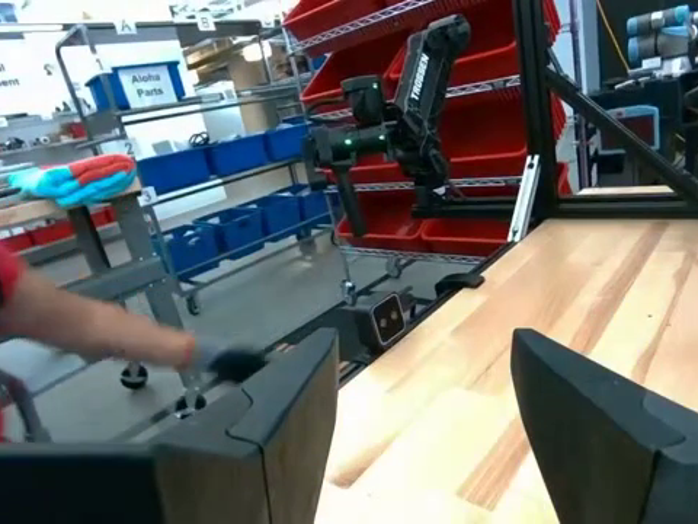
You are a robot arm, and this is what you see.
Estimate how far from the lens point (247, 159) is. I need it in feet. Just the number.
11

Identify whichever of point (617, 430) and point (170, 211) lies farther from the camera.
point (170, 211)

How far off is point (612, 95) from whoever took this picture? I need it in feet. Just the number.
8

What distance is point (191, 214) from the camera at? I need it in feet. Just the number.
12

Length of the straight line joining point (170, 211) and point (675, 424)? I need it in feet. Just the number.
13

